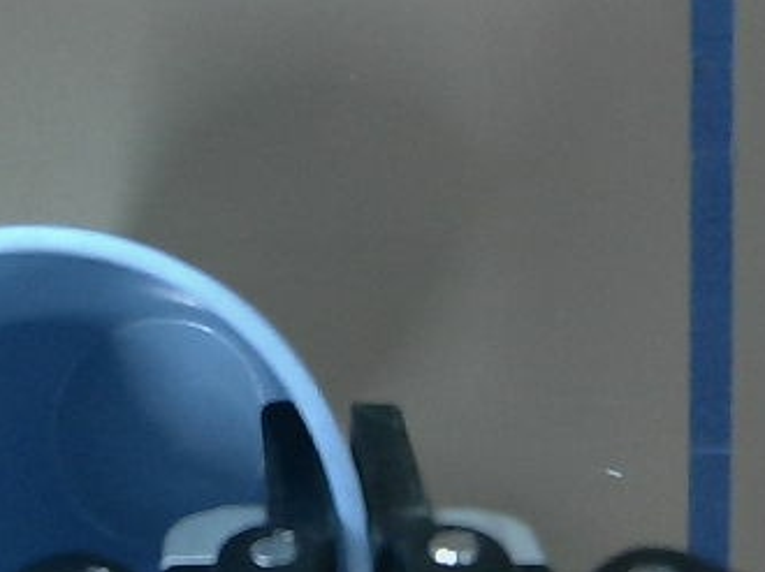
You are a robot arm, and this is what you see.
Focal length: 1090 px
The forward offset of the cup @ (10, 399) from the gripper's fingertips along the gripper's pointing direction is 4.6 cm.
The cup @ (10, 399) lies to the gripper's left.
